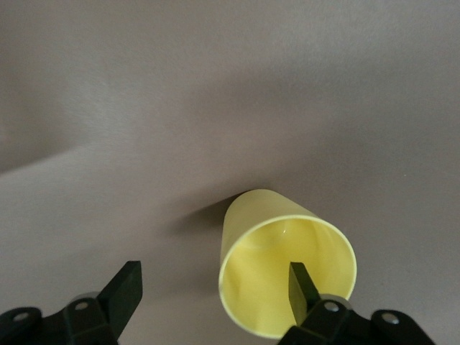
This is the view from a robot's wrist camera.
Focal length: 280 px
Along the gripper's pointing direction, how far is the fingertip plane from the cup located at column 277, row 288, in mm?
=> About 22 mm.
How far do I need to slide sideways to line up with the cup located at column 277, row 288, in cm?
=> Approximately 4.1 cm right.
